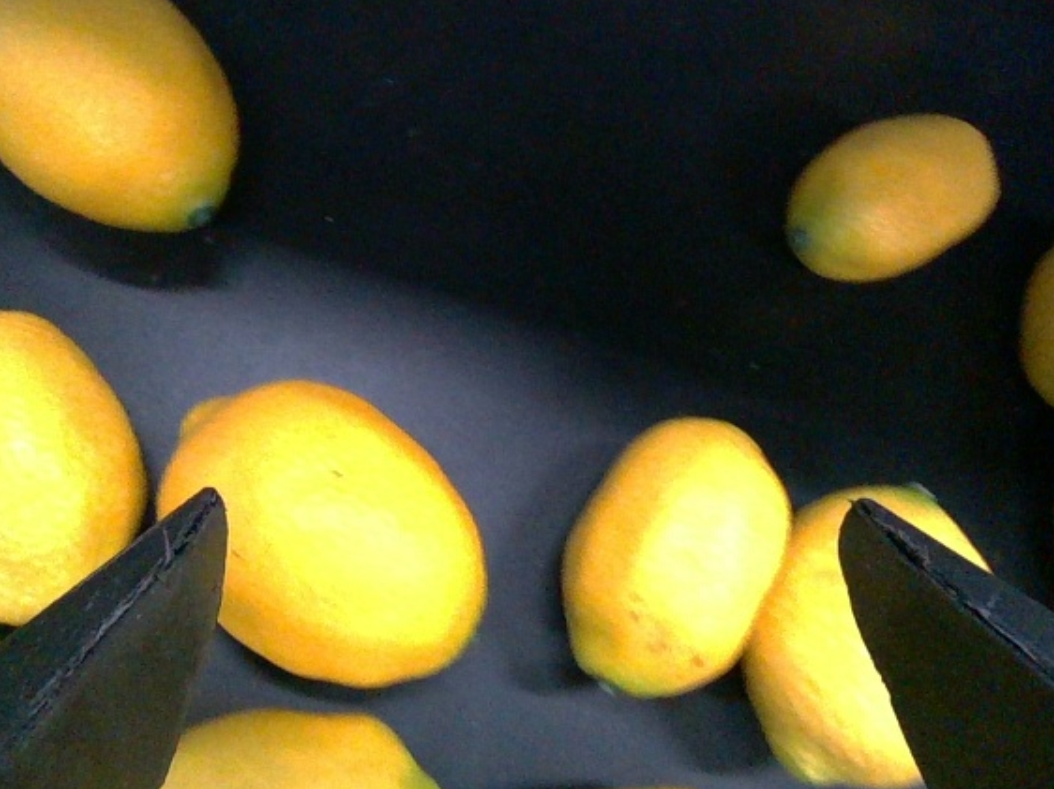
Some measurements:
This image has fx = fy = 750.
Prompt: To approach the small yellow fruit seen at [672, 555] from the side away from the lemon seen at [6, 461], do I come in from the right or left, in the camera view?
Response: right

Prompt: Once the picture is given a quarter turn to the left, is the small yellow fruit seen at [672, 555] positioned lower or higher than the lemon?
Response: higher

